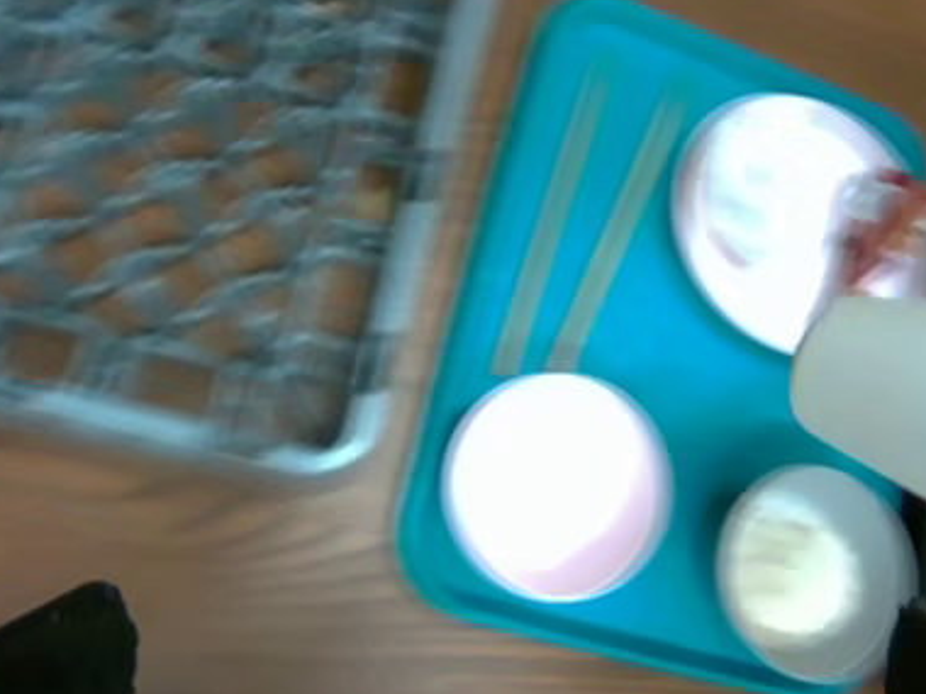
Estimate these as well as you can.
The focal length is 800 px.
**Question:** If the hand keeps moving straight where it points, how far until the fingertips are level with the teal tray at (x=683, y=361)?
**Answer:** 37.9 cm

**Question:** The white cup at (x=919, y=371) is to the right of the end effector, true? Yes or no?
**Answer:** yes

**Question:** Estimate the camera's range to the white cup at (x=919, y=371).
**Answer:** 31.1 cm

